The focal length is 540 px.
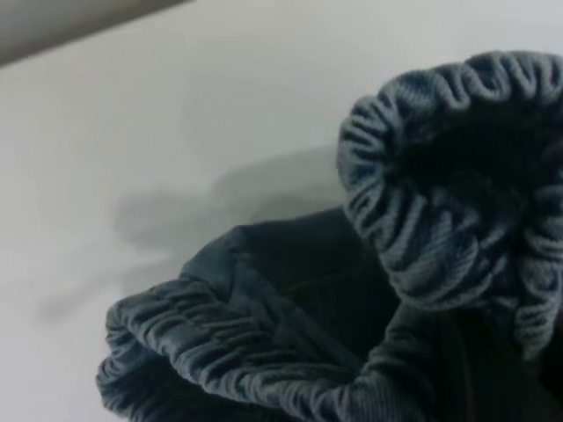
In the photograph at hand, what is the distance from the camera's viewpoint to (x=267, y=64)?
1.239 ft

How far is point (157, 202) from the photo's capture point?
0.37 meters

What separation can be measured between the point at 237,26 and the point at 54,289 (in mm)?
219

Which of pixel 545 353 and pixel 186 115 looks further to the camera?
pixel 186 115

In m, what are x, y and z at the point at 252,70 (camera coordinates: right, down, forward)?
(-0.024, -0.103, 0.377)

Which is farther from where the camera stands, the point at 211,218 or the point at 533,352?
the point at 211,218

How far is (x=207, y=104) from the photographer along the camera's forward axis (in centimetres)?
37.6

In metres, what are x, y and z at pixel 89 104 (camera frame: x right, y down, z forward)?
(-0.135, -0.078, 0.371)

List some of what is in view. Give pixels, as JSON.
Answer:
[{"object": "ruched waistband", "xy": [413, 237]}]

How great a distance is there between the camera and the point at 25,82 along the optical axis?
0.37 m

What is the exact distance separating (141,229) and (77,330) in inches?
3.11

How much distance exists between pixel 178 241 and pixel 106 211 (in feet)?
0.17

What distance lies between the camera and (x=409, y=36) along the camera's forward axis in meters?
0.38

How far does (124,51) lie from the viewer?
0.38 meters

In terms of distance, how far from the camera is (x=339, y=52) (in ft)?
1.24

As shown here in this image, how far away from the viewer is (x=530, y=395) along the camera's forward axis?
0.09m

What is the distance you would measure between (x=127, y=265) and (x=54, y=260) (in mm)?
48
